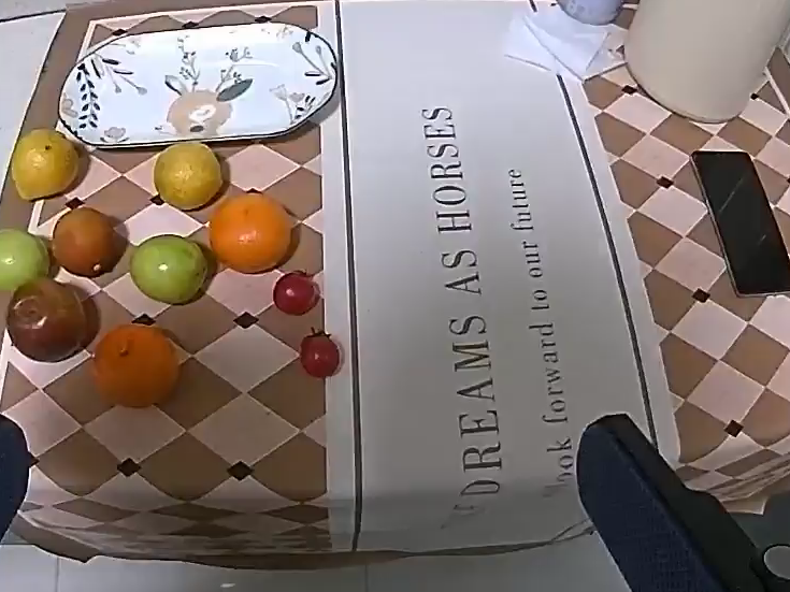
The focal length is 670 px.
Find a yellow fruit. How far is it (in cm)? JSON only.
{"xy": [46, 161], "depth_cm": 56.1}
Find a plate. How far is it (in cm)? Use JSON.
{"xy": [243, 78], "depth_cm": 65.1}
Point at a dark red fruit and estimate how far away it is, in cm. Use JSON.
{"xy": [297, 292], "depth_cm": 50.2}
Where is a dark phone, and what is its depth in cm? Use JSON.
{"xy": [750, 239], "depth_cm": 50.9}
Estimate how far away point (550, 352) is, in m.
0.48
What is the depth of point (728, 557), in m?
0.07
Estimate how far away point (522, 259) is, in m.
0.53
